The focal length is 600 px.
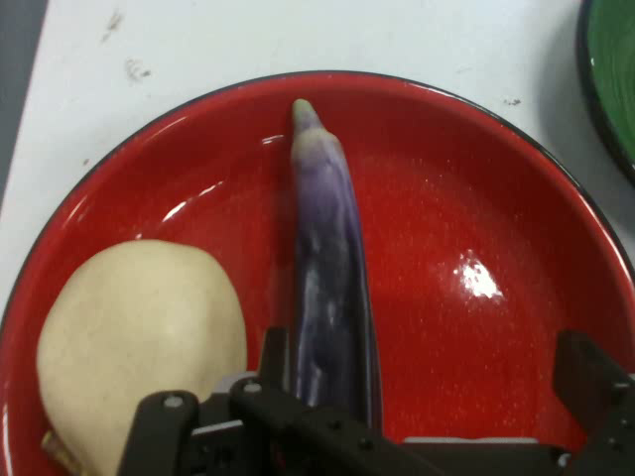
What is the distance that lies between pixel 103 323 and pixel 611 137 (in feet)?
0.69

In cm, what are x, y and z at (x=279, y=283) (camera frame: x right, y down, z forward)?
(-1.7, 2.0, 26.3)

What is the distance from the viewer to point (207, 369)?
0.21 metres

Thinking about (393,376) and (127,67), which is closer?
(393,376)

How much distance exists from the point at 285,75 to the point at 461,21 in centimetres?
10.6

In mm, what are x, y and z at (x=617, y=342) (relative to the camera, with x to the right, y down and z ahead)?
(111, 39, 225)

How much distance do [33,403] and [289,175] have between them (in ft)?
0.46

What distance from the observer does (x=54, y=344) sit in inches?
8.47

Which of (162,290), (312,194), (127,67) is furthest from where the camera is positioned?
(127,67)

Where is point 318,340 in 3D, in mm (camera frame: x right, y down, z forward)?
(0, 40, 230)

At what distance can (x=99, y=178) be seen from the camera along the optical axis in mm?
250

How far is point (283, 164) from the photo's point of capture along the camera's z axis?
281 millimetres

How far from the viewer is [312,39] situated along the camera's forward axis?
314 mm

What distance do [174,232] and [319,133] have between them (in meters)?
0.08

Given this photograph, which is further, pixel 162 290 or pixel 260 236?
pixel 260 236

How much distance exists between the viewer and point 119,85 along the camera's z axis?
31.1cm

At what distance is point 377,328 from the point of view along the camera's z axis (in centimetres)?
25.6

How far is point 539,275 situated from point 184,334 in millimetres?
147

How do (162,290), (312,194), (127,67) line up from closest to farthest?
(162,290) → (312,194) → (127,67)

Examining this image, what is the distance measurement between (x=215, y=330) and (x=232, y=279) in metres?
0.05

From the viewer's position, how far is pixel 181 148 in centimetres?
26.6

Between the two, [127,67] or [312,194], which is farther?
[127,67]

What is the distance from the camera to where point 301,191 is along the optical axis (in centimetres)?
25.7
